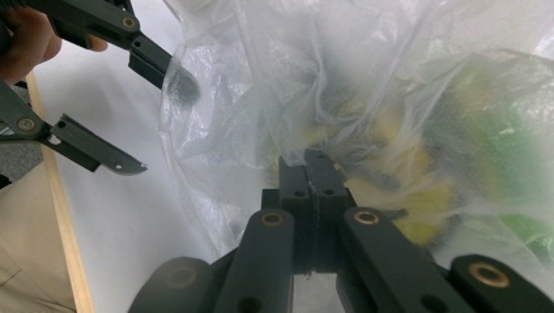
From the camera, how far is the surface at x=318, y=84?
17.2 cm

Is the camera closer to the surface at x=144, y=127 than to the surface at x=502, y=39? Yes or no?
no

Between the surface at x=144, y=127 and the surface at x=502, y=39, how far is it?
24.6 cm

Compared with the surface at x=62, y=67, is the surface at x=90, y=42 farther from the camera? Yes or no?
no

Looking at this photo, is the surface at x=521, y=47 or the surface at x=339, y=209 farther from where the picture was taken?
the surface at x=521, y=47

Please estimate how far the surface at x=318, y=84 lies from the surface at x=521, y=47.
12.3 cm

